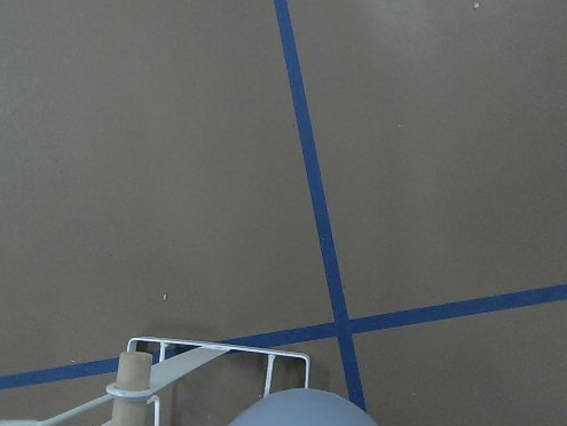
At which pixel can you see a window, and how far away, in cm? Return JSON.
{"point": null, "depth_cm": null}

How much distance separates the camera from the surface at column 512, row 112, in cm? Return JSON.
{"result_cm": 38.5}

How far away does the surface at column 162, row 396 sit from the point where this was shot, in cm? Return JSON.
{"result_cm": 38.5}

